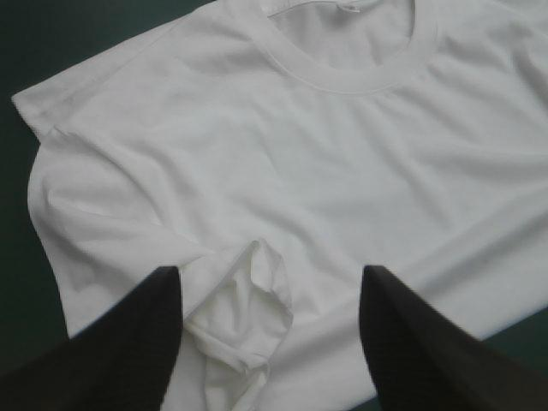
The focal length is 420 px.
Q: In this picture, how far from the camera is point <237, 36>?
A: 35.5 centimeters
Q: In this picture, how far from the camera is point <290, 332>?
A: 29.6 centimeters
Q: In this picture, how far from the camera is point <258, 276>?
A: 29.7 centimeters
